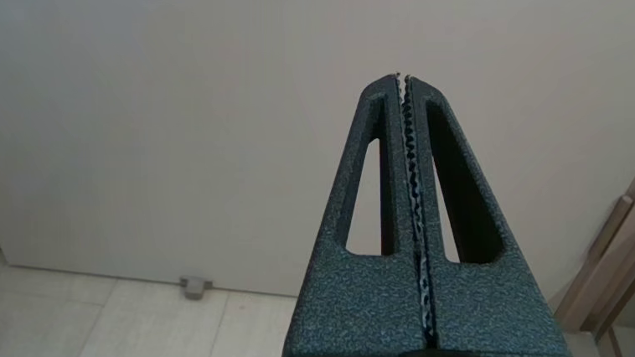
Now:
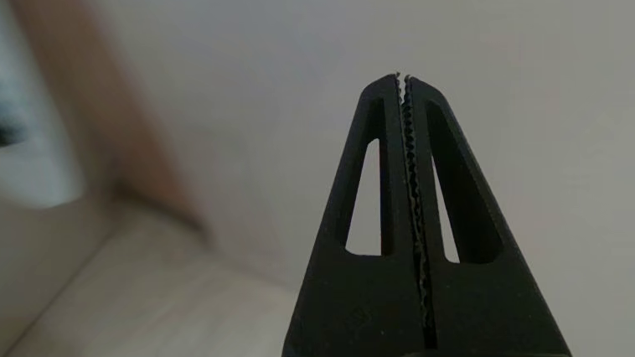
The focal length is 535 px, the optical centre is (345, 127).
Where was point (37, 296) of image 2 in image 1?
out of view
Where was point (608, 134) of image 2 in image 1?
out of view
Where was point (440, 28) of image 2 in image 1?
out of view
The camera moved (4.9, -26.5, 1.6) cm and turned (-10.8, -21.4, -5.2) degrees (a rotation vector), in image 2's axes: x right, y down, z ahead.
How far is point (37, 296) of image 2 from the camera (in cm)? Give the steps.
Same point in image 1: out of view, so can't triangulate
Depth by eye: about 100.9 cm
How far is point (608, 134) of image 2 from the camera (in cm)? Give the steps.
Same point in image 1: out of view, so can't triangulate
Depth by eye: about 40.8 cm
